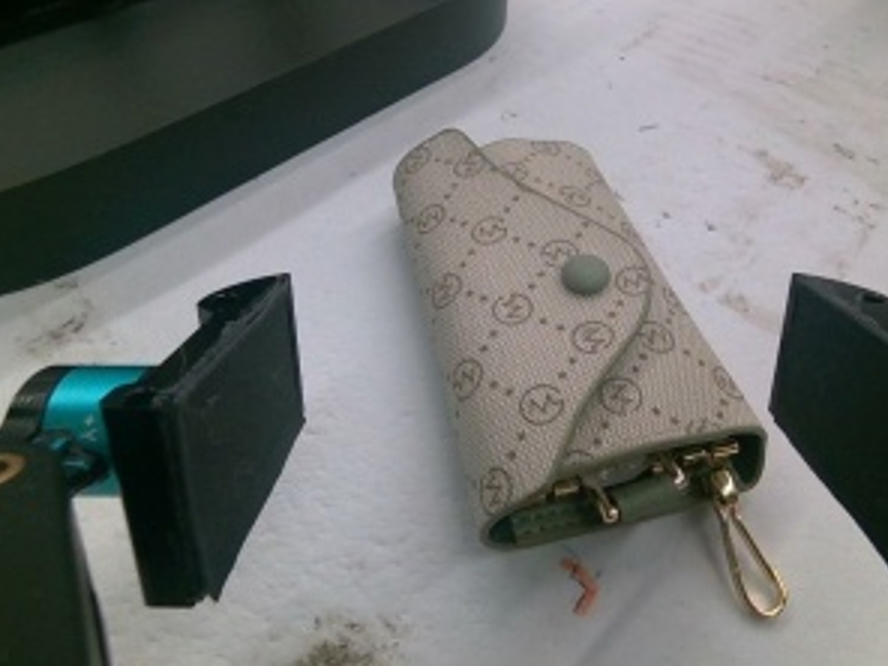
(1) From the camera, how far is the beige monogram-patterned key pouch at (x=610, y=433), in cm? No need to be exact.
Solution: Roughly 12 cm from the viewpoint.
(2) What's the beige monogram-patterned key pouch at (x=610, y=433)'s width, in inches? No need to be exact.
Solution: Just about 2 in.
